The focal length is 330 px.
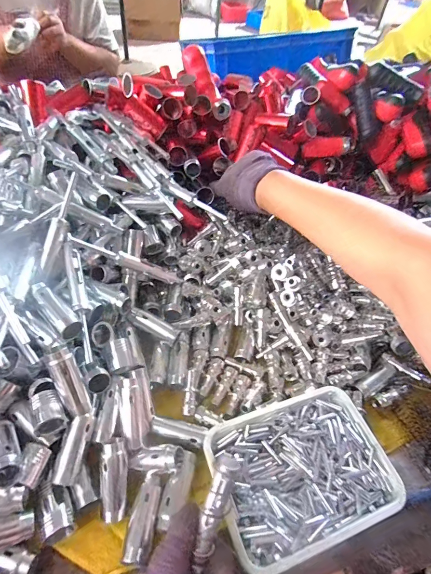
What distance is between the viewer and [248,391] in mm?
395

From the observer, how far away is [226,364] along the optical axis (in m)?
0.422

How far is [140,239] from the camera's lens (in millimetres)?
447

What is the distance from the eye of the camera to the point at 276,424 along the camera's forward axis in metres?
0.350

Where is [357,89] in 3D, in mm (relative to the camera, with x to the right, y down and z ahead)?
(264, -367, 605)

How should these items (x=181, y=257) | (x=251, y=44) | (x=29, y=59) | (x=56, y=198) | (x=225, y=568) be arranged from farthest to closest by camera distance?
1. (x=29, y=59)
2. (x=251, y=44)
3. (x=181, y=257)
4. (x=56, y=198)
5. (x=225, y=568)

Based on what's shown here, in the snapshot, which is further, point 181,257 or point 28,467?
point 181,257

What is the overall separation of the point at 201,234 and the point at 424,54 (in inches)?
42.43

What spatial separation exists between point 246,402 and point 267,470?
73mm

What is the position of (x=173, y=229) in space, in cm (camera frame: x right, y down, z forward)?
(-5.9, -8.1, 46.1)

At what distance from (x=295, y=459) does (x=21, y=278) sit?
34.2cm

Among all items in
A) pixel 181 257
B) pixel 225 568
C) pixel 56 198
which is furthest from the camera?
pixel 181 257

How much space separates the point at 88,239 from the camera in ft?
1.409

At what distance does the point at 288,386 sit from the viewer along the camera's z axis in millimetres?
412

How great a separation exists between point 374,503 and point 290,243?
0.323 m

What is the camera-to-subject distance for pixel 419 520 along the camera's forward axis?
337 mm

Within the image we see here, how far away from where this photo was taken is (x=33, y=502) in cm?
30.0

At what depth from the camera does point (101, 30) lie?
1070 millimetres

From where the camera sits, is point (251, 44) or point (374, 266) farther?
point (251, 44)

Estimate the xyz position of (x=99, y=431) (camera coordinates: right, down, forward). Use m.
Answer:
(-0.119, 0.148, 0.335)

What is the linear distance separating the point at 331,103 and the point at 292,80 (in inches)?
5.09

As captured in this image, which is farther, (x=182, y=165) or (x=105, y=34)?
(x=105, y=34)

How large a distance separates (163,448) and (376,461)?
21.8cm
